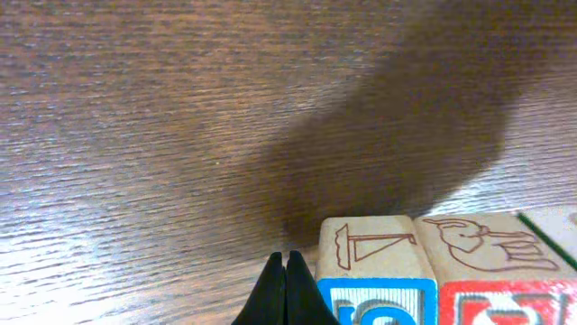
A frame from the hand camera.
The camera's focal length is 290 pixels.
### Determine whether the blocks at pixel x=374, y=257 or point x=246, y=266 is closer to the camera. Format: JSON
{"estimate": "blocks at pixel x=374, y=257"}

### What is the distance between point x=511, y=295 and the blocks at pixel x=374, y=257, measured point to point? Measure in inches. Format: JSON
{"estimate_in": 1.3}

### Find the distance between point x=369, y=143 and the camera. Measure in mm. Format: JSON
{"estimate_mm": 99}

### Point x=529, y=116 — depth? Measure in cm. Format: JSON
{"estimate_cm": 11.1}

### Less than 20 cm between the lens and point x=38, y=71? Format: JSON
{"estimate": true}

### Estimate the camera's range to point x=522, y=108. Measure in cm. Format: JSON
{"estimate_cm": 11.0}

